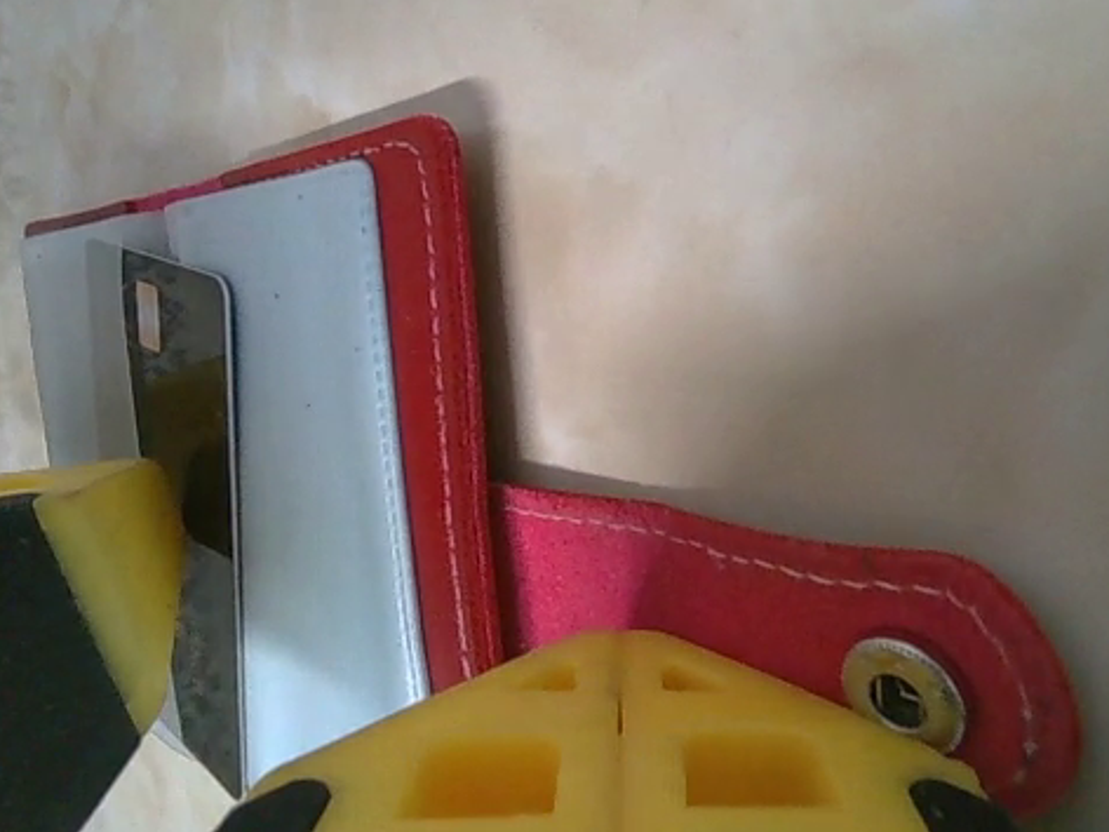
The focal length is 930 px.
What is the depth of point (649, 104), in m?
0.086
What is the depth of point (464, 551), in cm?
10.2
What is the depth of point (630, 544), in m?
0.091
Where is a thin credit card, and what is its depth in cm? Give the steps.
Position in the image: (177, 306)
Endpoints: (173, 262), (216, 780)
Apparent size = √((216 - 173)² + (780 - 262)²) = 520 px
Actual size ≈ 8.5 cm
Depth = focal length × actual size / apparent size = 930 × 8.5 / 520 = 15.2 cm
